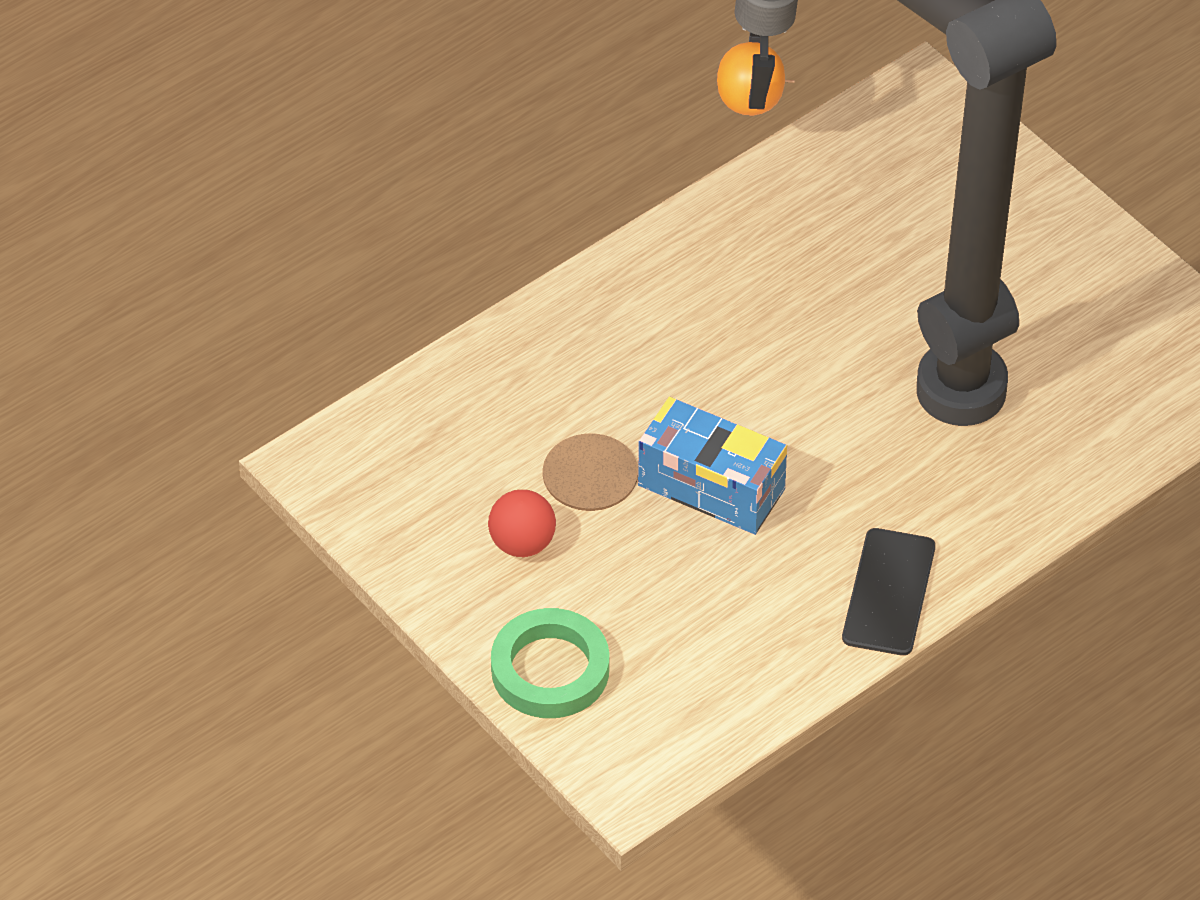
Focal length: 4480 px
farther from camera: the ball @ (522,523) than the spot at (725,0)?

no

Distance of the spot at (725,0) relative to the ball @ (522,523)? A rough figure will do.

6 feet

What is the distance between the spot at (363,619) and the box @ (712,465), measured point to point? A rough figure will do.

4 feet

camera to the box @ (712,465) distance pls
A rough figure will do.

14 feet

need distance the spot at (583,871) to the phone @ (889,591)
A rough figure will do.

3 feet

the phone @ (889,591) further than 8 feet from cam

yes

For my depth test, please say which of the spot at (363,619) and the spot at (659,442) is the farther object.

the spot at (363,619)

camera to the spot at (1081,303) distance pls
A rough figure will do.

15 feet

